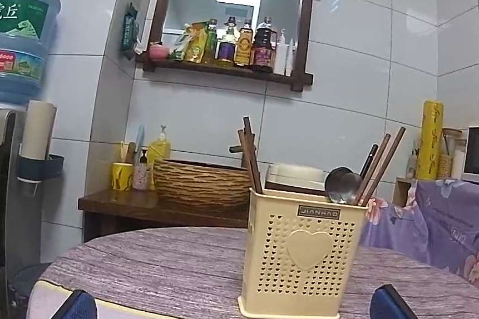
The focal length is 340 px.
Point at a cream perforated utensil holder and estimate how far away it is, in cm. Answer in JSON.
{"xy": [302, 240], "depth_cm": 39.1}
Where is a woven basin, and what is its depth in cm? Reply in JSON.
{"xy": [181, 182], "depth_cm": 107.0}
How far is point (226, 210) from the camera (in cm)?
112.1
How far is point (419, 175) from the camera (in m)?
1.329
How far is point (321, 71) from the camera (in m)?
1.456
